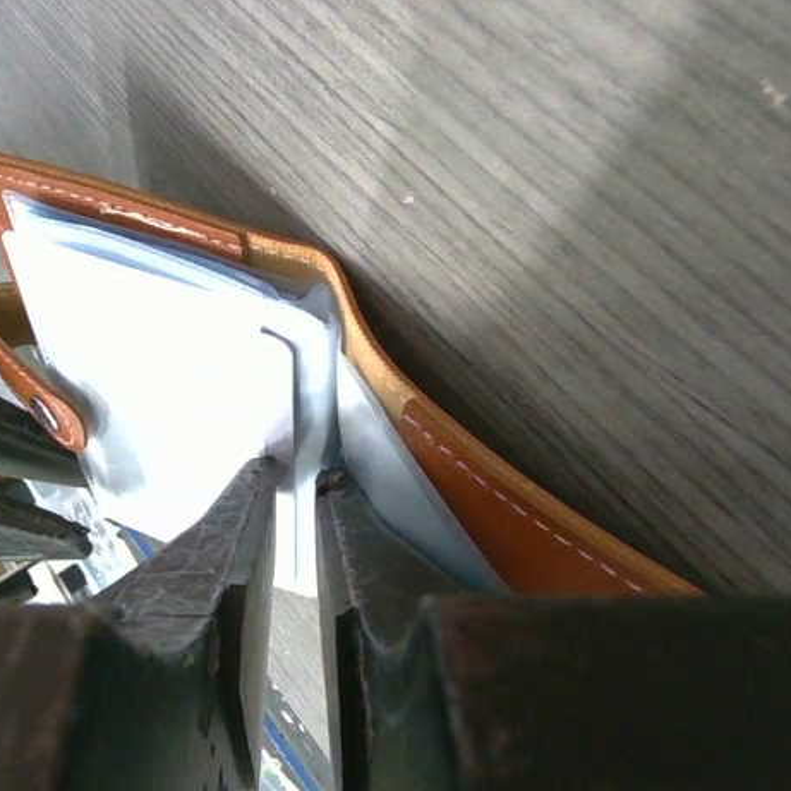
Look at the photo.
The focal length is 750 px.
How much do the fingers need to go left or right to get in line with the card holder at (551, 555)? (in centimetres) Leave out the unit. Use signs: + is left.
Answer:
-3.4
